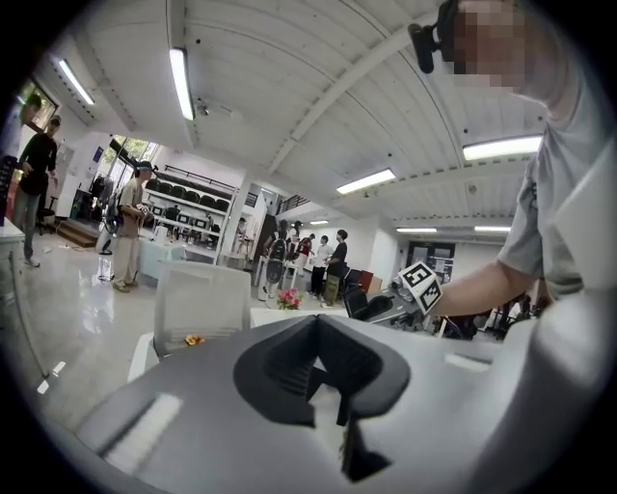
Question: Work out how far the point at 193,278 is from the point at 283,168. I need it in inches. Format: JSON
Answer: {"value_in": 129.6}

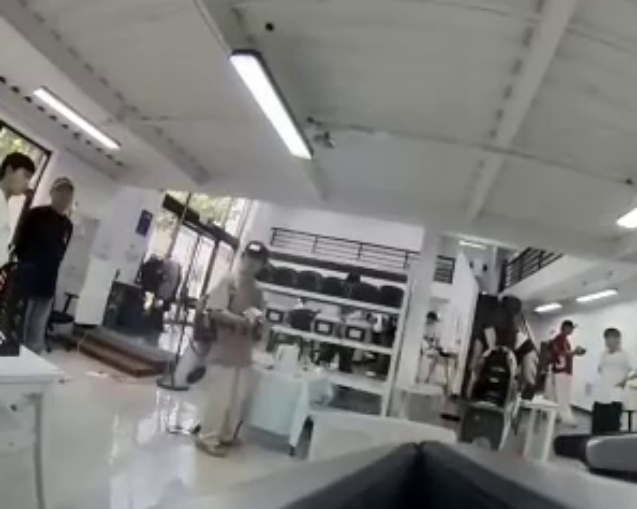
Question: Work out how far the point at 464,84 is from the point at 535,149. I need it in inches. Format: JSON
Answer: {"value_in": 35.2}

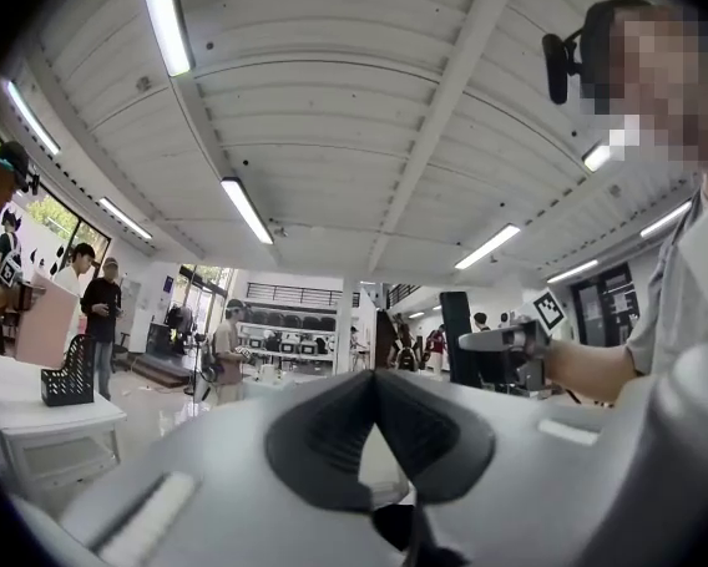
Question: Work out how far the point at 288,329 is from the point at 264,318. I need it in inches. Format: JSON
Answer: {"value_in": 19.0}

